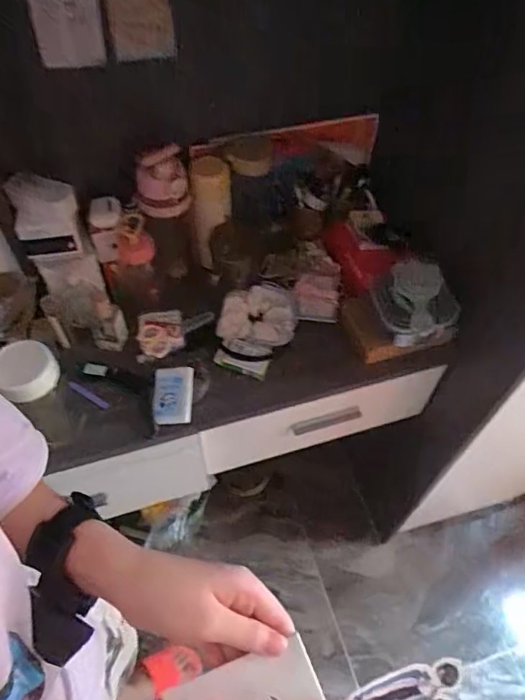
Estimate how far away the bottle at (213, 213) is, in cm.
74.5
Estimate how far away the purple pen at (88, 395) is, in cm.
72.0
